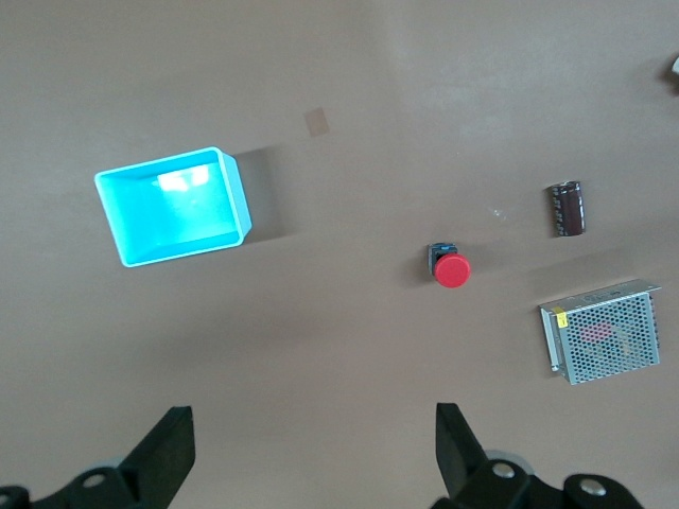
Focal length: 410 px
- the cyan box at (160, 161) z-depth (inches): 17.3
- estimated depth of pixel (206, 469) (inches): 23.7
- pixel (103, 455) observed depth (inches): 23.8
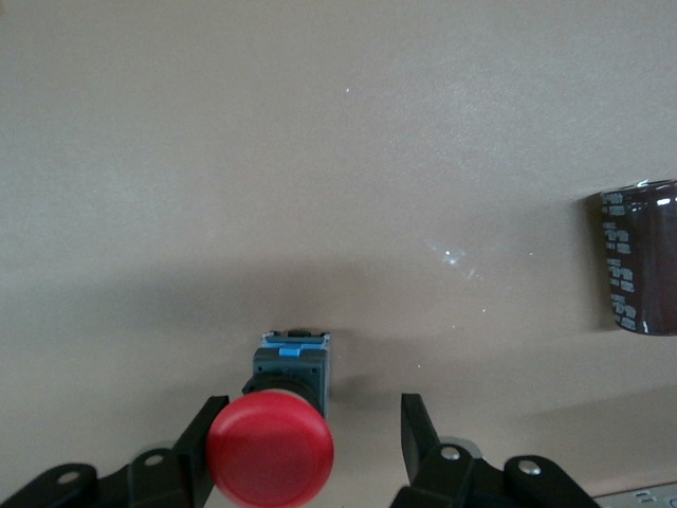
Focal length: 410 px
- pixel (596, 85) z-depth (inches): 7.0
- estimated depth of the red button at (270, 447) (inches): 4.7
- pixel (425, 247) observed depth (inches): 7.4
